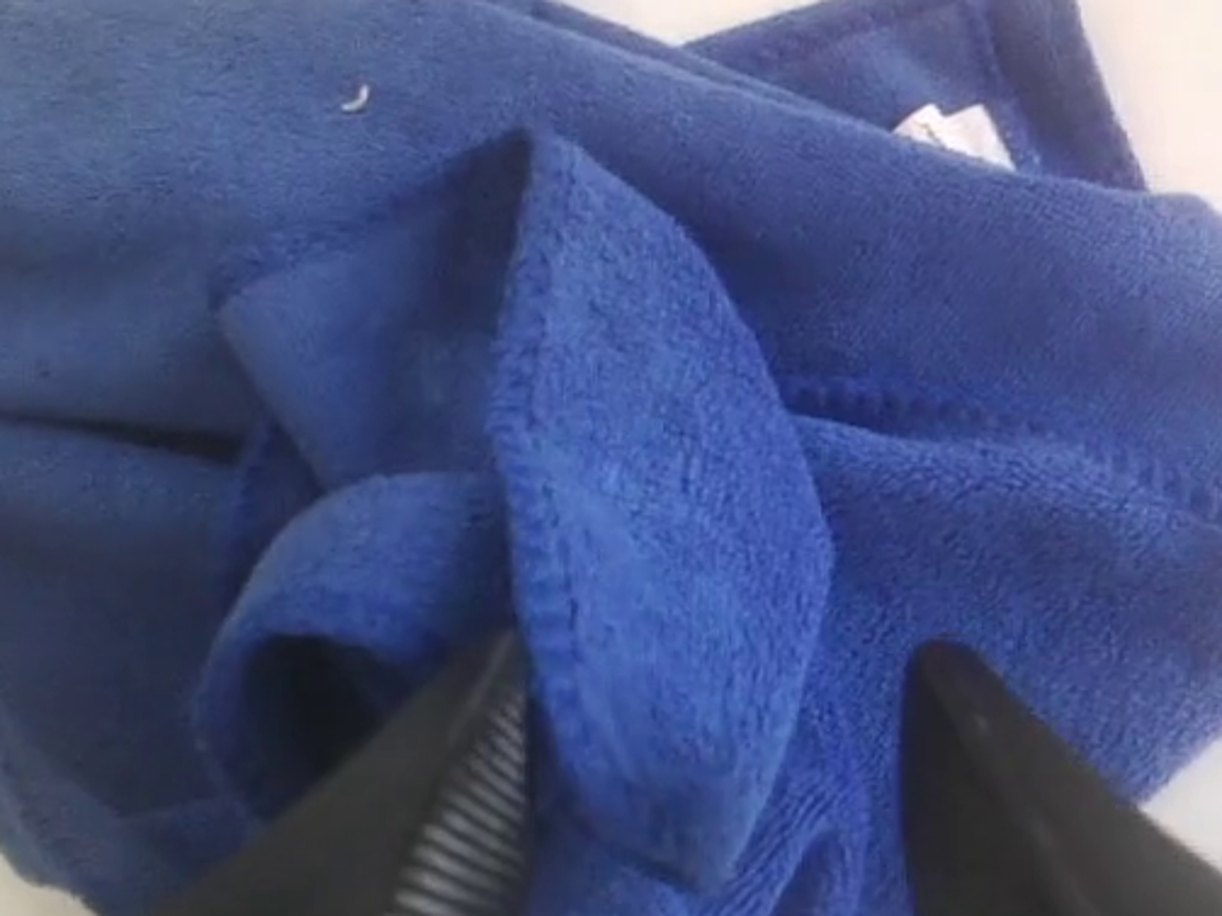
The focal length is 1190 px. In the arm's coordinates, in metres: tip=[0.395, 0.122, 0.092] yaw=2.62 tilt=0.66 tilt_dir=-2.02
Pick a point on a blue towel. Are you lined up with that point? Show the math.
Blue towel: pixel (406, 309)
Going straight down, the gripper lands at: (725, 747)
Error right in the image ≈ -0.050 m
Error up in the image ≈ 0.065 m
Image right, in the arm's axes = (cos(yaw), sin(yaw)) = (cos(2.62), sin(2.62)) = (-0.867, 0.498)
Image up, in the arm's axes = (-sin(yaw), cos(yaw)) = (-0.498, -0.867)
Move = error right · image right + error up · image up = -0.050 · (-0.867, 0.498) + 0.065 · (-0.498, -0.867) = (0.011, -0.081) m
Target = tip + move = (0.395, 0.122) + (0.011, -0.081) = (0.406, 0.041) m
Distance to move = √(0.011² + (-0.081)²) = 0.082 m
Lined up (within 0.02 m)? 0.082 ≥ 0.02, so no
